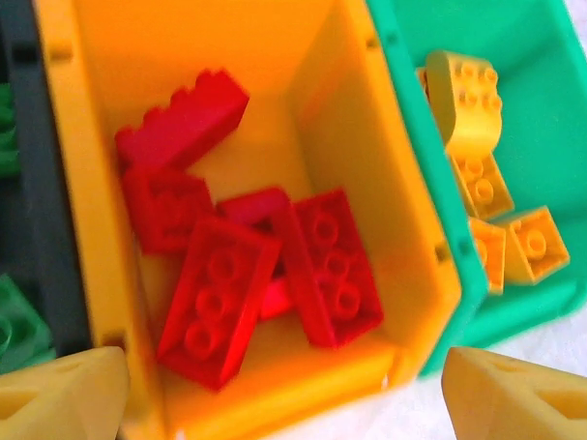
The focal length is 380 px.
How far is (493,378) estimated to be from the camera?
7.4cm

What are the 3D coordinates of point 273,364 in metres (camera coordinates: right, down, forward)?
(-0.009, 0.062, 0.161)

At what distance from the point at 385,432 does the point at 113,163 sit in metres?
0.188

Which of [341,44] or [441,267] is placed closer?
[441,267]

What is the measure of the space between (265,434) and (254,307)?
51mm

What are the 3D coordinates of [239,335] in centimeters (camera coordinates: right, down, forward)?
(-2.1, 4.5, 14.7)

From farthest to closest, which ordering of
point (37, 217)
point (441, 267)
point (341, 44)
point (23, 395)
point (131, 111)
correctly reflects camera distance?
point (131, 111)
point (341, 44)
point (441, 267)
point (37, 217)
point (23, 395)

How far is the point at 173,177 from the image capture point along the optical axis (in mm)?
158

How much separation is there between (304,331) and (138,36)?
5.69 inches

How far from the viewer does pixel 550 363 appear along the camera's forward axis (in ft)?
0.811

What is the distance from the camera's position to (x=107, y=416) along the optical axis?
0.082m

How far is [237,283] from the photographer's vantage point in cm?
15.0

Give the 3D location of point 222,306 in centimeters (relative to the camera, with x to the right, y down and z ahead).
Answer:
(-2.8, 3.4, 14.8)

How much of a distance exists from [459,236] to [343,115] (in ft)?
0.239

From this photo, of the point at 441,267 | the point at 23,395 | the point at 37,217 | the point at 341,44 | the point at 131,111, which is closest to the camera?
the point at 23,395

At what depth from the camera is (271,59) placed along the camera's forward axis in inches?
7.33

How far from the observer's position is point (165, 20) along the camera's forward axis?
14.3 centimetres

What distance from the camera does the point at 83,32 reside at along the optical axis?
0.126 metres

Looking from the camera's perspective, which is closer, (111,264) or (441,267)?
(111,264)

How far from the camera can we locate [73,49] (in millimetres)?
114

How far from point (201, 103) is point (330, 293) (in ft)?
0.334

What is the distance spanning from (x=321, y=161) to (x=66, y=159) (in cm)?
12.4

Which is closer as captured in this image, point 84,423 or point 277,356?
point 84,423
